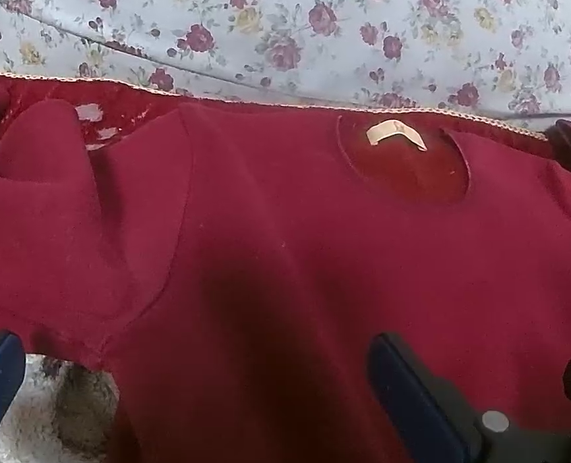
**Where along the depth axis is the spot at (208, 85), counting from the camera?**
346 mm

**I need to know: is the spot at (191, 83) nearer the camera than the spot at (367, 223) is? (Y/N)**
N

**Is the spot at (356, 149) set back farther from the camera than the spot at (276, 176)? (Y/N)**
Y

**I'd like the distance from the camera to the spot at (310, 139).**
272 mm

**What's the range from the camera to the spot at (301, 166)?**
251 mm

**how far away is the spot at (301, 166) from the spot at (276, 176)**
22 mm

